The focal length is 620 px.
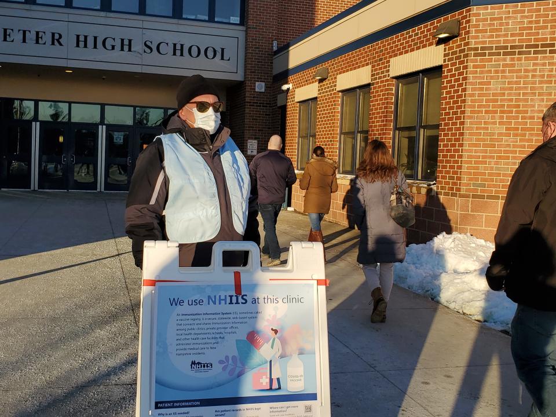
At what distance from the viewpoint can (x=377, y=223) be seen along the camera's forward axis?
6117 millimetres

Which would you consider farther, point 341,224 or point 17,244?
point 341,224

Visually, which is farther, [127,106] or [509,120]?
[127,106]

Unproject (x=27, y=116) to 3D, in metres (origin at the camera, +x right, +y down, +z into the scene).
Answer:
(-8.27, -3.03, 20.38)

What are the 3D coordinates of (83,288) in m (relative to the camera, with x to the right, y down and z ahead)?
(-2.29, 0.94, 7.25)

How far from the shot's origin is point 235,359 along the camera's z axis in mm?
2688

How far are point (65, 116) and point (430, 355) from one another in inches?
709

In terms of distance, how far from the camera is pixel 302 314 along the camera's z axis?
2.81m

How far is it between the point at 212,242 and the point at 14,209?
42.3ft

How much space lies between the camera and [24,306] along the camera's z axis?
6.38m

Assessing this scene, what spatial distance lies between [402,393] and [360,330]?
1.50 meters

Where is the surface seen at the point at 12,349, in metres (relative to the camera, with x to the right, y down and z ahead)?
(-2.17, 1.15, 5.04)

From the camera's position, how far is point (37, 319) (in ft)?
19.5

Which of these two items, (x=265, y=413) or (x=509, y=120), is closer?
(x=265, y=413)

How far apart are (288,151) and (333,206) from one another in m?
3.49

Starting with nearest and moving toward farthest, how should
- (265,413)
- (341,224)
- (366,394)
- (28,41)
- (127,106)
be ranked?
(265,413) → (366,394) → (341,224) → (28,41) → (127,106)

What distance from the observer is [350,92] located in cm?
1365

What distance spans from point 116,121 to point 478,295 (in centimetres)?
1667

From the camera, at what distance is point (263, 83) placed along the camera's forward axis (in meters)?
18.8

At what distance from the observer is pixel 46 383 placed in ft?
14.4

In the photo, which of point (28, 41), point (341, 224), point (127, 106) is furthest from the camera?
point (127, 106)

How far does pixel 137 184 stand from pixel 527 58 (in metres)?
7.61

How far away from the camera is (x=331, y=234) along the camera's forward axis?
1243cm
